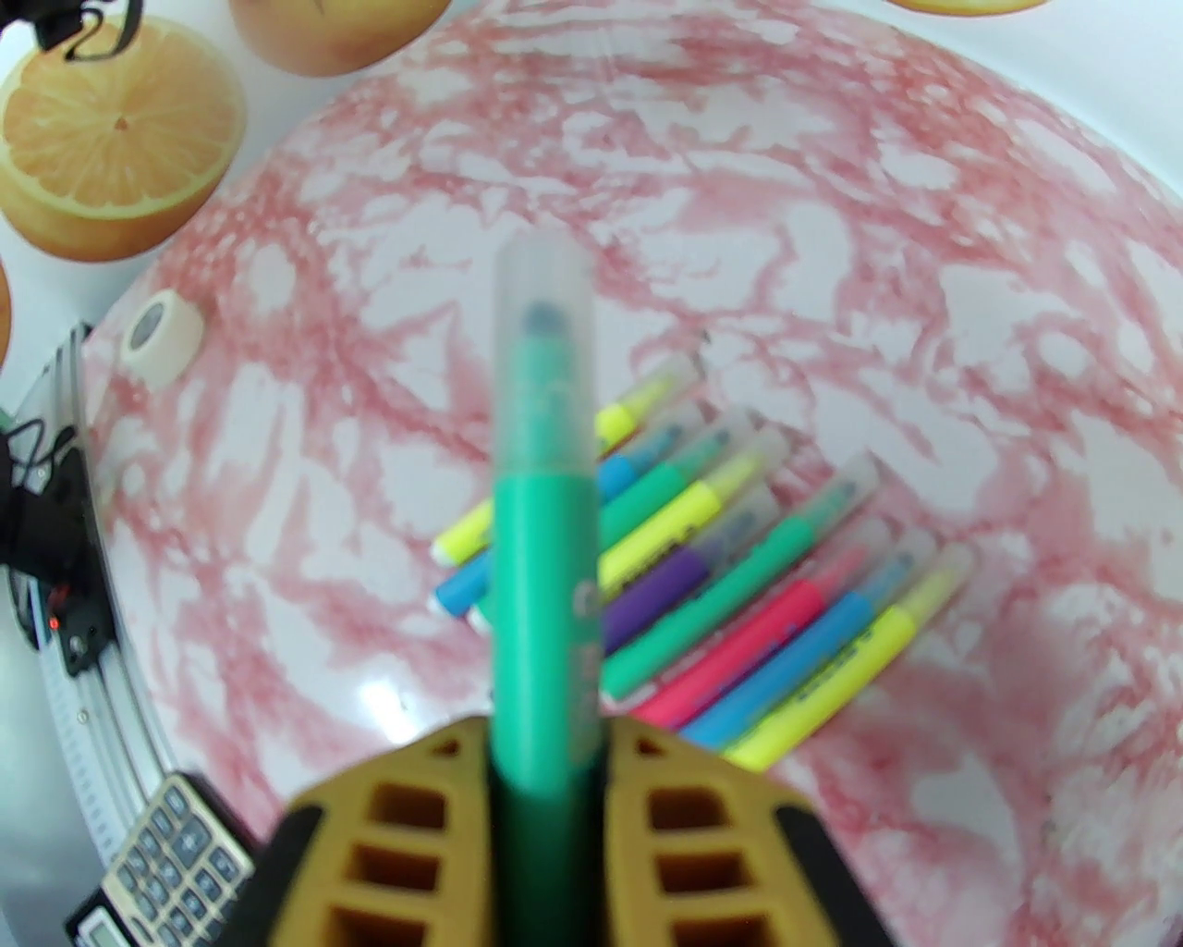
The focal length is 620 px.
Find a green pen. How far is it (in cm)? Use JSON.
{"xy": [548, 652], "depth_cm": 7.3}
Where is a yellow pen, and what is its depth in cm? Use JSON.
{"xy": [835, 685], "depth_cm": 17.8}
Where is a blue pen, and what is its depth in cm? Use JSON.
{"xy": [721, 725], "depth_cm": 18.5}
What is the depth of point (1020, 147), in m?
0.257
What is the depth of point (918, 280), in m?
0.245
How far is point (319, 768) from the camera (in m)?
0.232
